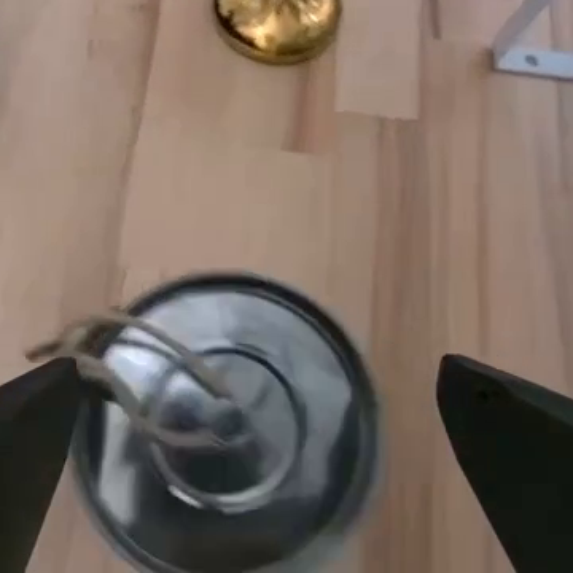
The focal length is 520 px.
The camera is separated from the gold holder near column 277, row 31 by 25.4 centimetres.
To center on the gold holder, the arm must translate right.
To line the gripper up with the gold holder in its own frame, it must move 8.6 centimetres up.
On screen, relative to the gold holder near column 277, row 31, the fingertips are lower.
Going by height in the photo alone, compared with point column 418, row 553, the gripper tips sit higher.
